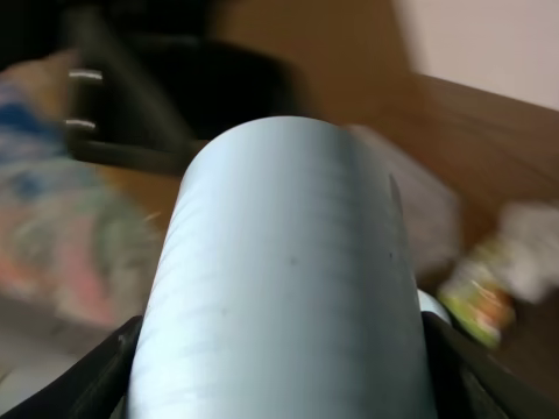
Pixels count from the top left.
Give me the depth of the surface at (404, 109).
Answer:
87.4 cm
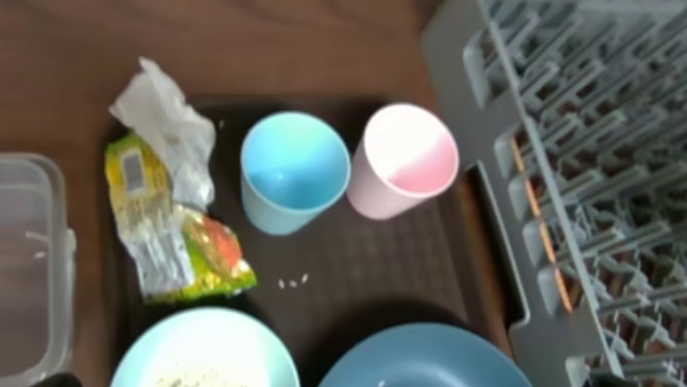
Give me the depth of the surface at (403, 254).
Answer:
45.2 cm
